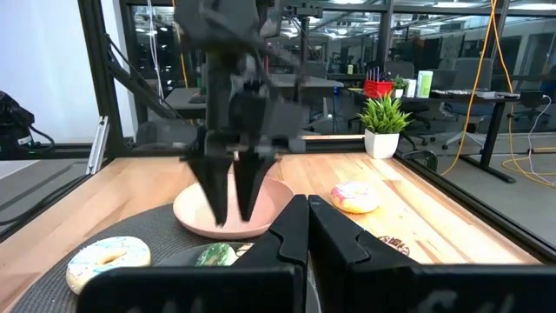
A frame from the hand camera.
Can you tell how far the donut at pixel (115, 252) is from the camera? Answer in centimetres. I'd estimate 33.2 cm.
Where's the donut at pixel (115, 252) relative to the claw, left or right? left
